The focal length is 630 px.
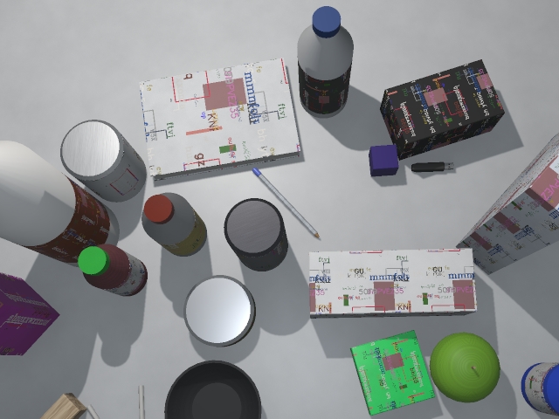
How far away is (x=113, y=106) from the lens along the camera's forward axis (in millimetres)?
861

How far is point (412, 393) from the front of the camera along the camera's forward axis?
0.73 m

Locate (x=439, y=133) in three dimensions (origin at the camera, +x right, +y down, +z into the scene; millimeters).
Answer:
(194, -93, 761)

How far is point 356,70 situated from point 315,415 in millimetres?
451

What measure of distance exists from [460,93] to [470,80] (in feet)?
0.07

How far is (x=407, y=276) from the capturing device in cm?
71.8

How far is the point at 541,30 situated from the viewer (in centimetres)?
85.5

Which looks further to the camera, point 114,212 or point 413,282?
point 114,212

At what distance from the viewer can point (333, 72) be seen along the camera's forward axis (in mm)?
708

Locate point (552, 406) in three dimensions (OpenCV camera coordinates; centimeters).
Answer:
(28.9, 20.8, 66.1)

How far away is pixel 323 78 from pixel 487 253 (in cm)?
27.6

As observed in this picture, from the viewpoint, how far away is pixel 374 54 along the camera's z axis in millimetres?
859

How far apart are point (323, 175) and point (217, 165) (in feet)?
0.46

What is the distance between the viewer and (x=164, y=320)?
790 millimetres

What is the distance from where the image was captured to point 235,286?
29.92 inches

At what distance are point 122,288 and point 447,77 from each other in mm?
468

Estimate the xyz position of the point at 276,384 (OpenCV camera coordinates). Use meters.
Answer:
(-0.004, 0.212, 0.765)

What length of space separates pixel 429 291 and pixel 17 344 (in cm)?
48.4

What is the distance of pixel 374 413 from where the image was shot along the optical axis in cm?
72.4
